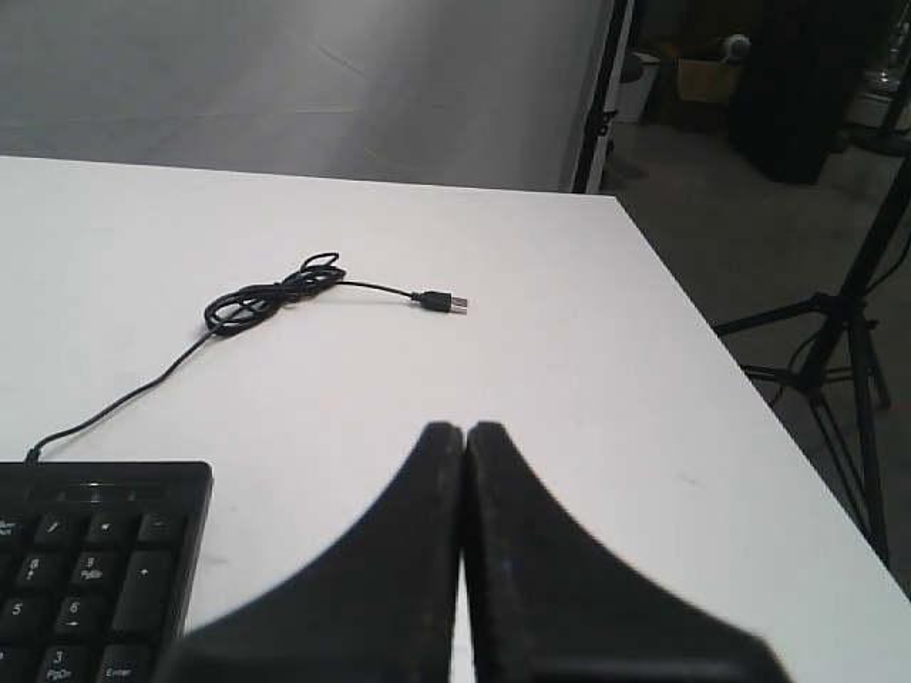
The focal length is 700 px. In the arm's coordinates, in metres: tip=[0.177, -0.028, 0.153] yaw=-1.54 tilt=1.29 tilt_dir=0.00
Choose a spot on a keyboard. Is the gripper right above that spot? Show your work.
Keyboard: at (100, 537)
Going straight down, the gripper lands: below the picture
Error right in the picture ≈ -0.123 m
Error up in the picture ≈ 0.100 m
Picture right, in the arm's axes = (cos(yaw), sin(yaw)) = (cos(-1.54), sin(-1.54)) = (0.031, -1.000)
Picture up, in the arm's axes = (-sin(yaw), cos(yaw)) = (1.000, 0.031)
Move = error right × picture right + error up × picture up = -0.123 × (0.031, -1.000) + 0.100 × (1.000, 0.031) = (0.096, 0.126) m
New position = tip + move = (0.177, -0.028) + (0.096, 0.126) = (0.273, 0.098) m
Distance to move = √(0.096² + 0.126²) = 0.158 m
Lined up (within 0.02 m)? 0.158 ≥ 0.02, so no
